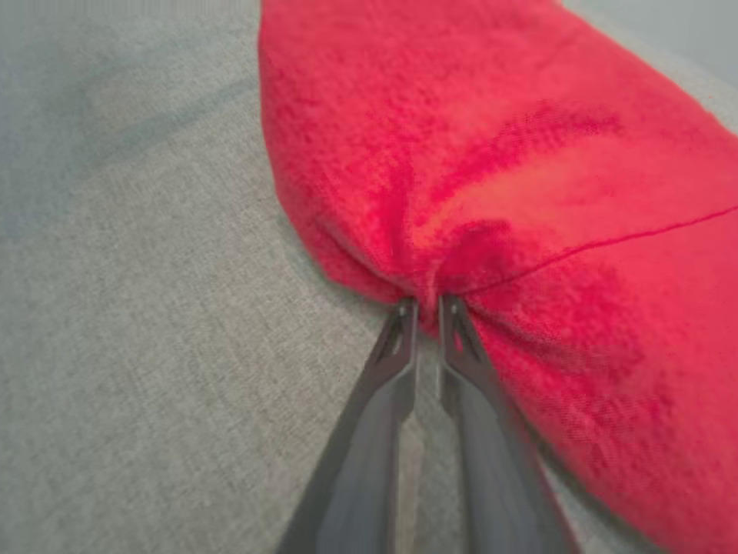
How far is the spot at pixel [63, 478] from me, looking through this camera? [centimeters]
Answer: 11.0 cm or so.
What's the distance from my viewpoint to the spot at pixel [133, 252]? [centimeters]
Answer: 14.4 cm.
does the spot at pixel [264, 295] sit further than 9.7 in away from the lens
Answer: No
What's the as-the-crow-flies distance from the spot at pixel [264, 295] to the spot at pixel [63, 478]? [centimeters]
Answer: I get 7.2 cm.
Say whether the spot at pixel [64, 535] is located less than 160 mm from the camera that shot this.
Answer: Yes
